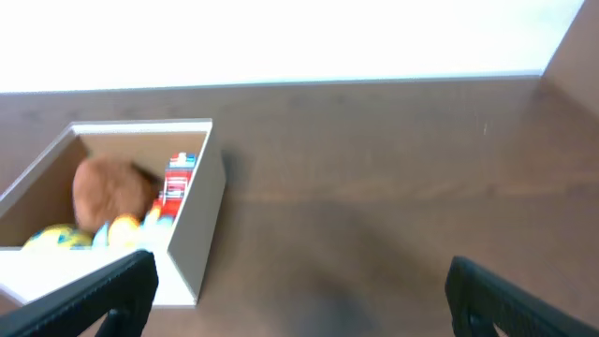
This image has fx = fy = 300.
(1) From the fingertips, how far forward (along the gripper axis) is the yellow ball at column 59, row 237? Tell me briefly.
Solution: Estimated 168mm.
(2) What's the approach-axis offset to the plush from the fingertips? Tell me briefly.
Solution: Still 222mm.
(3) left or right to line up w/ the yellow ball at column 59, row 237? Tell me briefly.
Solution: Left.
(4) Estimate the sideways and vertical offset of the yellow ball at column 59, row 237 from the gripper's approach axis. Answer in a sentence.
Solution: It's 236mm to the left and 115mm down.
